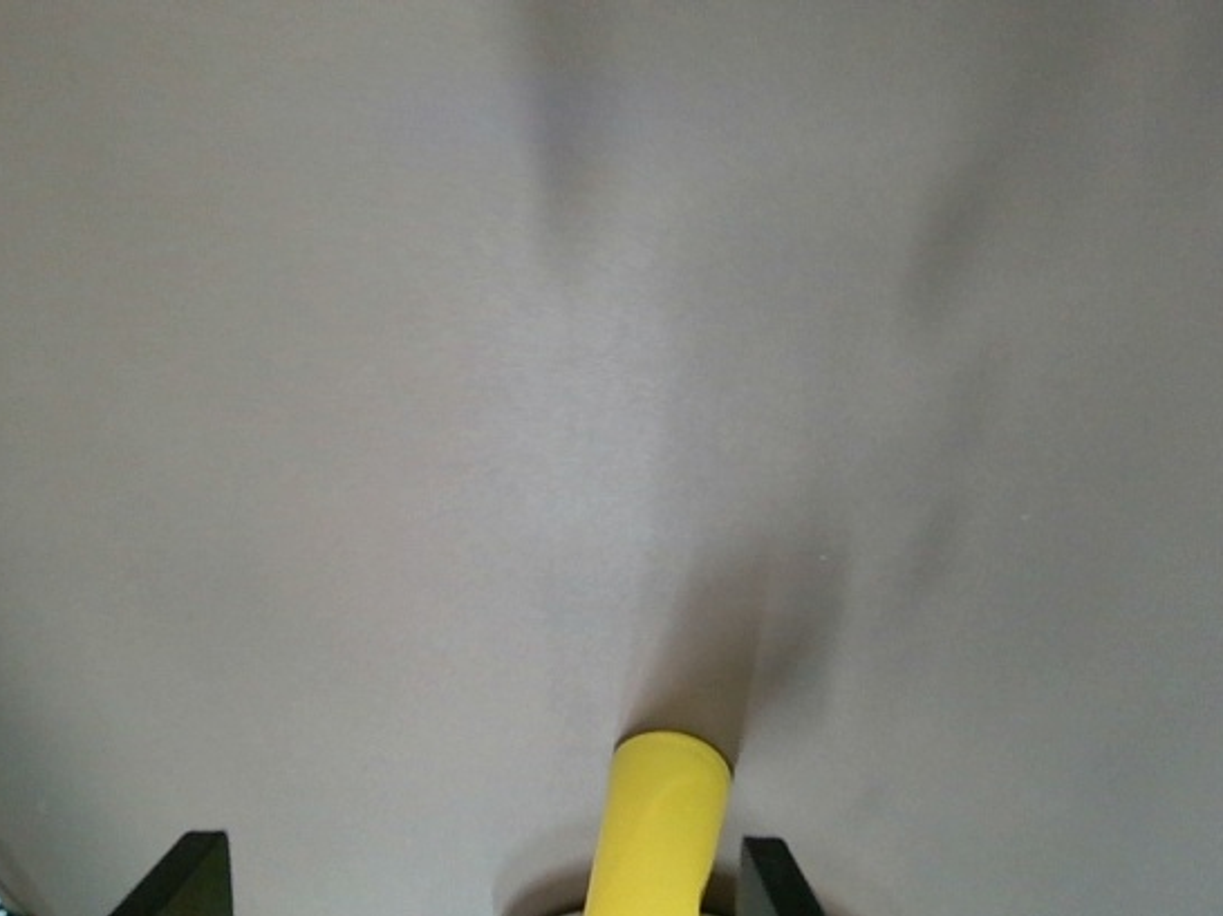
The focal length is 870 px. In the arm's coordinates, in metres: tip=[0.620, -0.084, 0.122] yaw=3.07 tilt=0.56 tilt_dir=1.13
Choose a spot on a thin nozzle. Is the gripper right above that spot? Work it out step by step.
Thin nozzle: at (650, 899)
Spot straight below the gripper: (601, 499)
Gap right in the picture ≈ 0.029 m
Gap up in the picture ≈ -0.104 m
Picture right, in the arm's axes = (cos(yaw), sin(yaw)) = (cos(3.07), sin(3.07)) = (-0.997, 0.072)
Picture up, in the arm's axes = (-sin(yaw), cos(yaw)) = (-0.072, -0.997)
Move = gap right · picture right + gap up · picture up = 0.029 · (-0.997, 0.072) + (-0.104) · (-0.072, -0.997) = (-0.021, 0.106) m
Goal = tip + move = (0.620, -0.084) + (-0.021, 0.106) = (0.599, 0.022) m
Length of the move = √((-0.021)² + 0.106²) = 0.108 m
Lined up (within 0.02 m)? 0.108 ≥ 0.02, so no
